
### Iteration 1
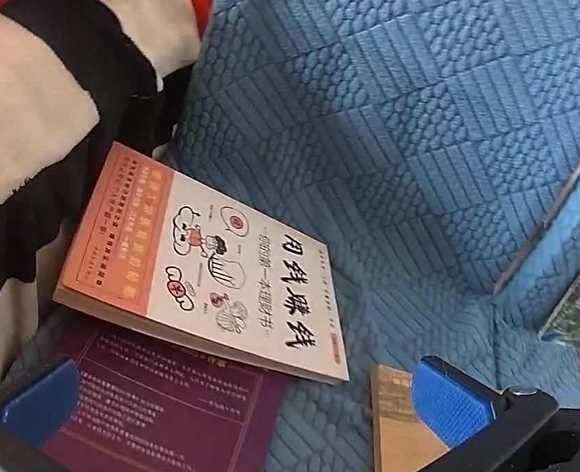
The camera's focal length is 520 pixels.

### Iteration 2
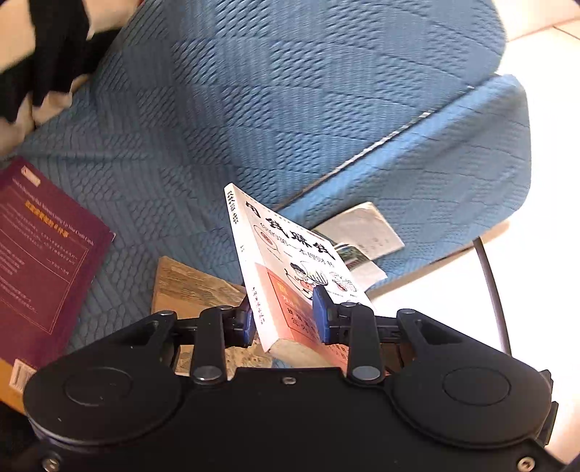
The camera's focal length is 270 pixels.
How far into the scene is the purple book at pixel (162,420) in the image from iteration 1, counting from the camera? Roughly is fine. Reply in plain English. Somewhere near 30 centimetres.
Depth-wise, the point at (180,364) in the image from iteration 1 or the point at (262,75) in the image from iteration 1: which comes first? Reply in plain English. The point at (180,364) in the image from iteration 1, by the look of it.

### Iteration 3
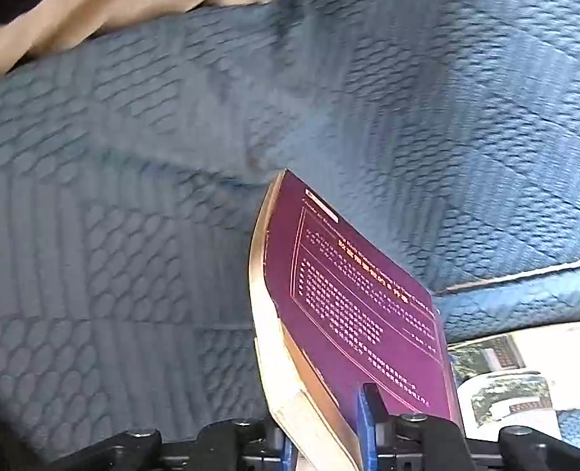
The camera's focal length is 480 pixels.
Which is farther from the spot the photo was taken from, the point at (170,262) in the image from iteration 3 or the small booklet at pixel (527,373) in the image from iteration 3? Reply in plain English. The small booklet at pixel (527,373) in the image from iteration 3, I'd say.
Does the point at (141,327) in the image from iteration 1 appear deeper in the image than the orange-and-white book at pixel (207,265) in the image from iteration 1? no

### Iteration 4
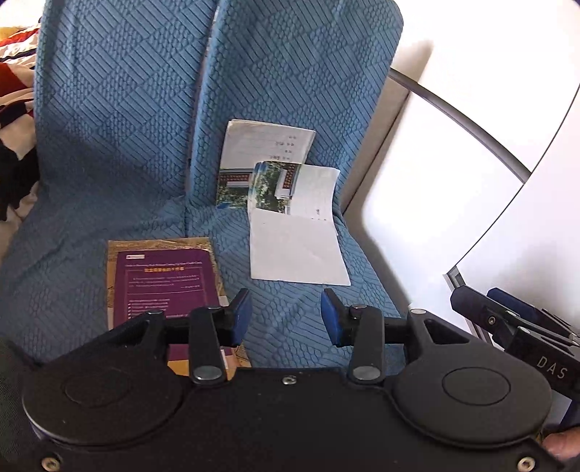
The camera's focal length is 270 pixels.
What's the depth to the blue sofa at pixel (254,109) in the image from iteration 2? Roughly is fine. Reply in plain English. About 31 centimetres.
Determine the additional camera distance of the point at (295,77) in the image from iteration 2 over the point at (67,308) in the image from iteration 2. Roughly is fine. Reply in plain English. by 11 centimetres
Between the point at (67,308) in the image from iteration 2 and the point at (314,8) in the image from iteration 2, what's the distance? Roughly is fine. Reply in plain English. ~39 centimetres
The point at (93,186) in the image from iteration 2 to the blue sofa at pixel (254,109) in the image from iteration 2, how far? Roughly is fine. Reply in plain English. Just about 21 centimetres.
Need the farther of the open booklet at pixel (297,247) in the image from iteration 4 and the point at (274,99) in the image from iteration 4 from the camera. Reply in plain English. The open booklet at pixel (297,247) in the image from iteration 4 lies farther out.
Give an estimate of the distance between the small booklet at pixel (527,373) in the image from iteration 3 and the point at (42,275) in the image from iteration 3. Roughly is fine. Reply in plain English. They're about 54 centimetres apart.
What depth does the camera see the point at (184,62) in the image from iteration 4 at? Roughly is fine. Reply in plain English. I'd estimate 37 centimetres.
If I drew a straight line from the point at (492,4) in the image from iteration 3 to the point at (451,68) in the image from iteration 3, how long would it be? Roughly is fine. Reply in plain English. Somewhere around 7 centimetres.
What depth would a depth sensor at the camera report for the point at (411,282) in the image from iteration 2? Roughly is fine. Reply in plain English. The point at (411,282) in the image from iteration 2 sits about 68 centimetres away.
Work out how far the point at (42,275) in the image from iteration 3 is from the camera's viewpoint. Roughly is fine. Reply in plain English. I'd estimate 20 centimetres.
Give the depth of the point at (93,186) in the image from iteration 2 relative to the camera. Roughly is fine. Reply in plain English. About 24 centimetres from the camera.
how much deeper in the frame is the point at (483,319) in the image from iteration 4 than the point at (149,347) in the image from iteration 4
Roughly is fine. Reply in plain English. Looks like 6 centimetres.
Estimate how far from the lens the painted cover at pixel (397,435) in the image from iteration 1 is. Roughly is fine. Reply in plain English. Roughly 35 centimetres.
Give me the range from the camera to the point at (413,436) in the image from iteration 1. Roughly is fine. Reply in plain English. It's 35 centimetres away.
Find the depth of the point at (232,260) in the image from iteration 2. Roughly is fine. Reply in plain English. 38 centimetres from the camera.
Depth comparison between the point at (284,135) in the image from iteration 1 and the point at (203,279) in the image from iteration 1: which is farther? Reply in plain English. It would be the point at (284,135) in the image from iteration 1.
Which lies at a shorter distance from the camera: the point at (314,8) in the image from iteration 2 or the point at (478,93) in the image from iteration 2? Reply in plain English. That's the point at (314,8) in the image from iteration 2.
